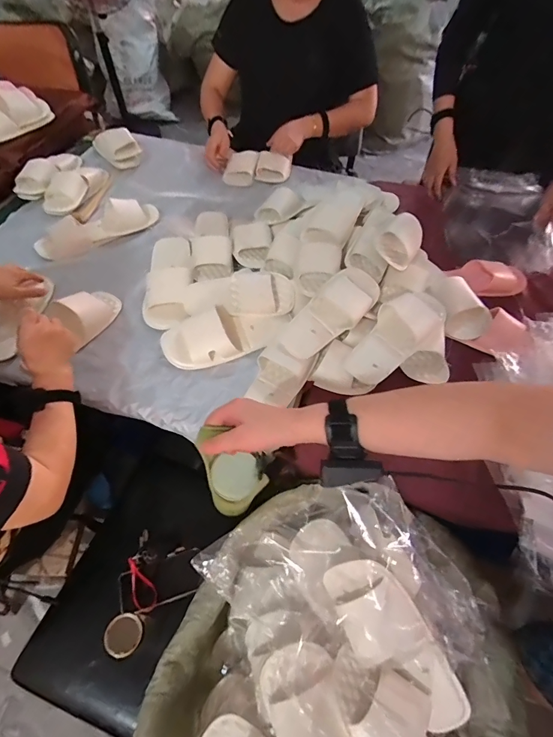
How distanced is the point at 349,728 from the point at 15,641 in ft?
3.686

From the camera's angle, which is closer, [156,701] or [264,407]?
[264,407]

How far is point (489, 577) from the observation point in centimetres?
103.4

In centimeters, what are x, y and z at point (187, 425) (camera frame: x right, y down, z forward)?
(-16.8, 10.7, 71.1)

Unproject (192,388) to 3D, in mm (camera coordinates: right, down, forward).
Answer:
(-168, 40, 753)

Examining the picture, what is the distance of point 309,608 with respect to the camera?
1.742 ft

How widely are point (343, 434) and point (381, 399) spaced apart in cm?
5.9

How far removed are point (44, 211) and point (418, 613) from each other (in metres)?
1.280

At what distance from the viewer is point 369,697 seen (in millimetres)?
451

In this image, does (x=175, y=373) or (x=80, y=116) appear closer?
(x=175, y=373)

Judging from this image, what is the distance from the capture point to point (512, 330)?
80.7 centimetres

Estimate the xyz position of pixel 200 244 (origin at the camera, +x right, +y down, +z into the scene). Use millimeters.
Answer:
(-191, -310, 949)

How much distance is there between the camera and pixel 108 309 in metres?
0.838

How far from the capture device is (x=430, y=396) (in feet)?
1.314

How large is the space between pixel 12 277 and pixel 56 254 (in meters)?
0.184

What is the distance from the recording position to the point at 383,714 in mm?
438

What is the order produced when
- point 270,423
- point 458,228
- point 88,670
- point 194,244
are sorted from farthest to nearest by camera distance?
point 458,228, point 194,244, point 88,670, point 270,423

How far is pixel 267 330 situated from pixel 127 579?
58.5 centimetres

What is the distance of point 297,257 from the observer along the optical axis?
2.843 feet

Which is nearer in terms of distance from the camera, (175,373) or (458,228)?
(175,373)

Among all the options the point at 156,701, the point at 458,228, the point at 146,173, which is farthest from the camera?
the point at 146,173

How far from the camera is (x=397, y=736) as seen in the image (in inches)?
16.74

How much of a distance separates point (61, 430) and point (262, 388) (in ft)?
1.159
